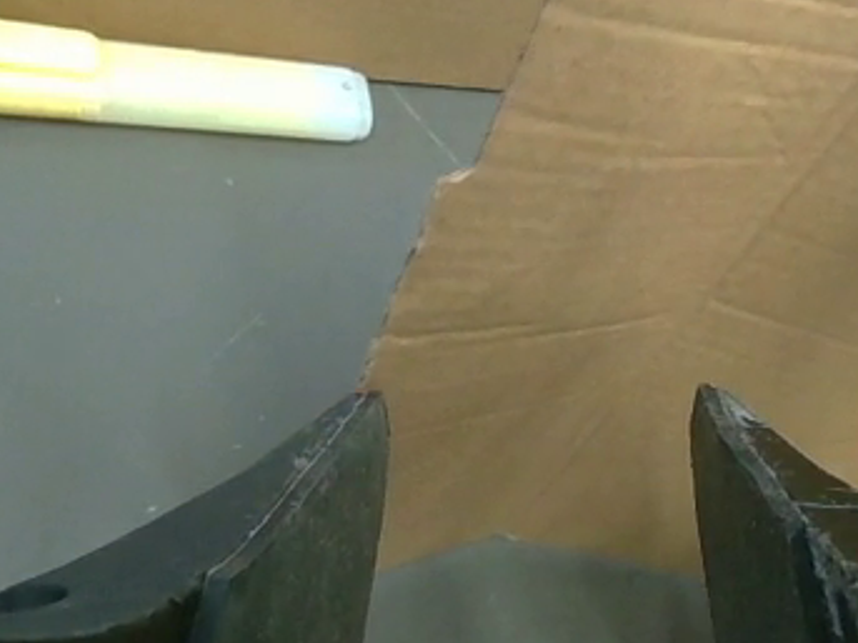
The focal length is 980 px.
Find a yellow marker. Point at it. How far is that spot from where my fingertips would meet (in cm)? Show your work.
Where the fingertips would meet: at (534, 415), depth ≈ 14.9 cm
Yellow marker: at (128, 78), depth ≈ 25.1 cm
Ahead = object depth - fingertip depth = 25.1 - 14.9 = 10.2 cm
Right of the fingertips ≈ -10.4 cm
Down from the fingertips ≈ -7.4 cm
Straight-line distance = √(ahead² + right² + down²) = √(10.2² + (-10.4)² + (-7.4)²) = 16.3 cm
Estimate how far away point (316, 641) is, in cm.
10.5
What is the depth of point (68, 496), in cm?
20.3
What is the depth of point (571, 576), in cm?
23.9
